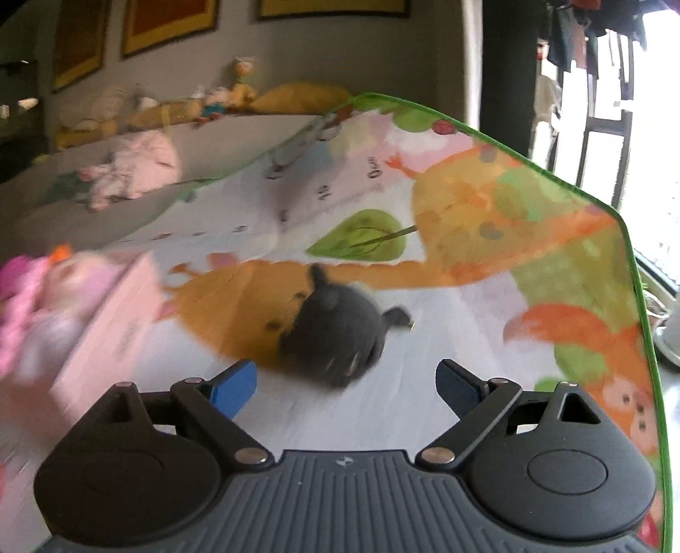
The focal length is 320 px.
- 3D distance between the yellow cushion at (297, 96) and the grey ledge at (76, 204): 104 centimeters
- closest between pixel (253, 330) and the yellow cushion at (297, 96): pixel (253, 330)
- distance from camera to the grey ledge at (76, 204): 97 centimeters
